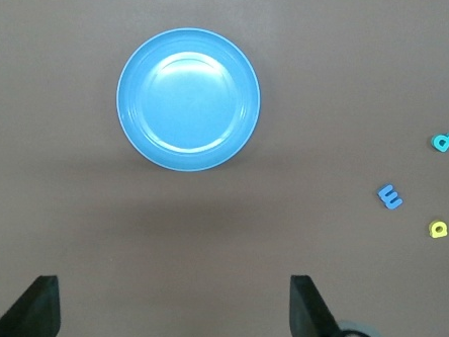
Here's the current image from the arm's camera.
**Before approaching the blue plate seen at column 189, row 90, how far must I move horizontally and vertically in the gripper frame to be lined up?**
0.6 cm left; 9.2 cm up

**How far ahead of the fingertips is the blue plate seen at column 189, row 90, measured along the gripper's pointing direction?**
40.2 cm

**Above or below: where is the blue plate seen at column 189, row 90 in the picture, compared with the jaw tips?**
Above

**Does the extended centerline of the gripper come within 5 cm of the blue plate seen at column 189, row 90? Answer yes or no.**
No

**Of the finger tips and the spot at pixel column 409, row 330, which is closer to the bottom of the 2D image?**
The spot at pixel column 409, row 330

